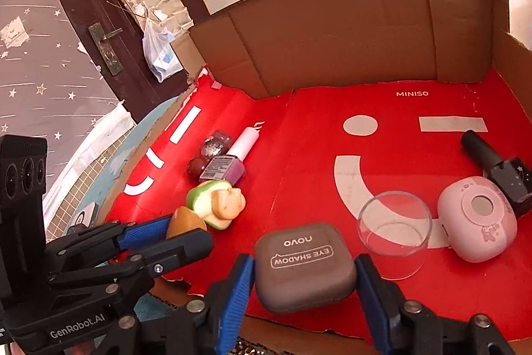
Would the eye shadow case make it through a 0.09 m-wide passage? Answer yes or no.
Yes.

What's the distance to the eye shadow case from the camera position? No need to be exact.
Approx. 0.11 m.

